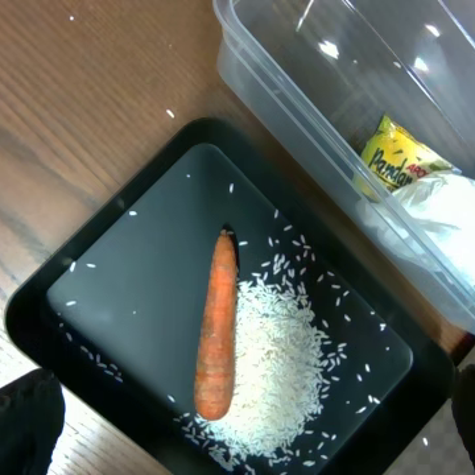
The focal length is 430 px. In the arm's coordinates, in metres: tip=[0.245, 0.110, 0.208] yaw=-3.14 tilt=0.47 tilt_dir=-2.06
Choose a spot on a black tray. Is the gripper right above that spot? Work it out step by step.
Black tray: pixel (207, 185)
Spot straight below the gripper: (181, 270)
Offset right in the picture ~ 0.018 m
Offset up in the picture ~ 0.060 m
Picture right, in the arm's axes = (cos(yaw), sin(yaw)) = (cos(-3.14), sin(-3.14)) = (-1.000, -0.002)
Picture up, in the arm's axes = (-sin(yaw), cos(yaw)) = (0.002, -1.000)
Move = offset right * picture right + offset up * picture up = 0.018 * (-1.000, -0.002) + 0.060 * (0.002, -1.000) = (-0.018, -0.060) m
New position = tip + move = (0.245, 0.110) + (-0.018, -0.060) = (0.227, 0.050) m
Length of the move = sqrt((-0.018)**2 + (-0.060)**2) = 0.063 m
Lined up (within 0.02 m)? 0.063 >= 0.02, so no
